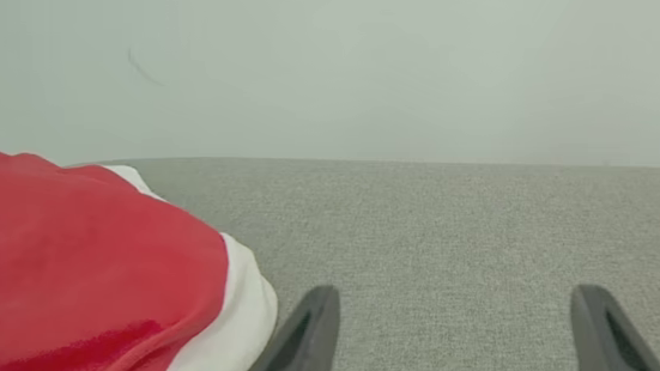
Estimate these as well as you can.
Distance of the spot at pixel x=126, y=138 from the lens? Answer: approximately 62 centimeters
Tell me the distance from the viewpoint to the spot at pixel x=193, y=285. Answer: approximately 23 centimeters
The spot at pixel x=448, y=5 or the spot at pixel x=94, y=71: which one is farther away from the camera? Answer: the spot at pixel x=94, y=71
depth of the spot at pixel x=270, y=13 Answer: approximately 54 centimeters
